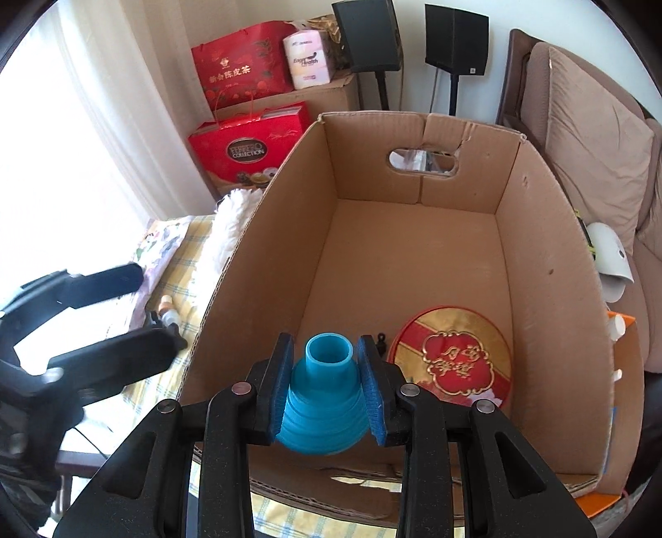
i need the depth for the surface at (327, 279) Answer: Roughly 299 mm
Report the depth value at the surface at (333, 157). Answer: Roughly 308 mm
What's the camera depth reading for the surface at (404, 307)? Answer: Roughly 265 mm
